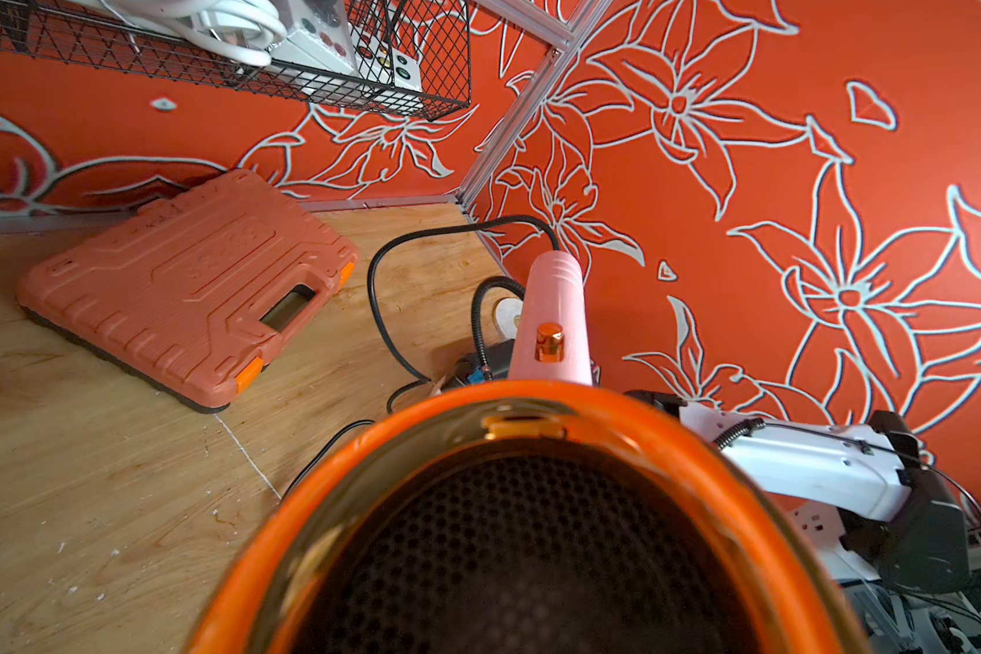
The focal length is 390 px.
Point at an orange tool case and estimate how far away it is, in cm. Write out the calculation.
Position in the image: (179, 291)
Edges: (111, 359), (270, 187)
Span in the image = √((270 − 111)² + (359 − 187)²) = 234 px
Actual span ≈ 25.9 cm
Depth = focal length × actual span ÷ span in the image = 390 × 25.9 ÷ 234 = 43.2 cm
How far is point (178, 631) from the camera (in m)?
0.314
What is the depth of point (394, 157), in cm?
71.7
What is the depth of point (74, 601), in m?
0.292
